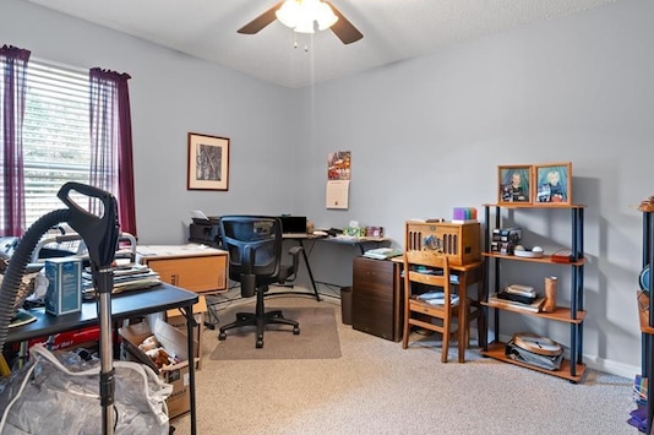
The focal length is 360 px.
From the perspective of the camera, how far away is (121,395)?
128 centimetres

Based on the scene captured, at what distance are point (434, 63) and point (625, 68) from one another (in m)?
1.47

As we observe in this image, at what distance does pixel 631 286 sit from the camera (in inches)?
92.4

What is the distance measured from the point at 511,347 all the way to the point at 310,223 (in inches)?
94.9

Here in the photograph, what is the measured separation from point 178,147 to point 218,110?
631mm

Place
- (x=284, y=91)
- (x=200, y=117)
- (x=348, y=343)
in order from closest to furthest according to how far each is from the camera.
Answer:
(x=348, y=343)
(x=200, y=117)
(x=284, y=91)

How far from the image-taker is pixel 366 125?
12.8 ft

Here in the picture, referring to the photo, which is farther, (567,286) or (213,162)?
(213,162)

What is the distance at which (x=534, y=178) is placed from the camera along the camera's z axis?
254 cm

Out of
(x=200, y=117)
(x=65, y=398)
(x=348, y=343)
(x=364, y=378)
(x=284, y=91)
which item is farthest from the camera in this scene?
(x=284, y=91)

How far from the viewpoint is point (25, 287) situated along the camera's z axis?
3.98 feet

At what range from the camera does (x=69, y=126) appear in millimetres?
2968

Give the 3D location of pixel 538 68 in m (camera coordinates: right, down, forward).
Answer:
(1.65, -1.17, 2.71)

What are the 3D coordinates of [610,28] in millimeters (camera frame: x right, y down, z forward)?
(1972, -1311, 2390)

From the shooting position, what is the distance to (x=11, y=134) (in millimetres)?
2644

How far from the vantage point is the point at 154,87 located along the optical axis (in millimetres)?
3434

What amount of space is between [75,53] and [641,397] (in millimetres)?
4179

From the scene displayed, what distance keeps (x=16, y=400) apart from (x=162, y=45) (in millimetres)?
3214

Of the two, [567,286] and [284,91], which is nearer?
[567,286]

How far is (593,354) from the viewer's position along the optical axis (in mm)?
2514

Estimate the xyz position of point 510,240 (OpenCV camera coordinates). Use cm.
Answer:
(137, 17, 263)

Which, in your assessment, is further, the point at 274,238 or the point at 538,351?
the point at 274,238

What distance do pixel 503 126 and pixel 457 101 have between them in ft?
1.62
